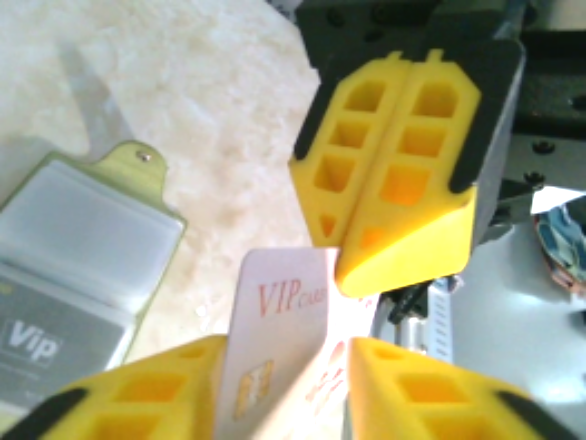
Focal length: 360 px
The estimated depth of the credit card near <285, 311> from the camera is 75 mm.
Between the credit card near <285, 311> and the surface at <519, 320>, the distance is 565 mm.
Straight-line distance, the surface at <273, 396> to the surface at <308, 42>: 119 mm.
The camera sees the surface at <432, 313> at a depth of 411 mm.
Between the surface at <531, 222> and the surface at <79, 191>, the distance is 762 mm.
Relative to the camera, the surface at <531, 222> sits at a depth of 691 mm.
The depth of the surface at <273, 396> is 78 mm.
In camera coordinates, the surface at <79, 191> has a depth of 239 mm.
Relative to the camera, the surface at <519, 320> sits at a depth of 513 mm.
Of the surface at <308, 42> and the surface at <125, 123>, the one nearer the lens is the surface at <308, 42>.
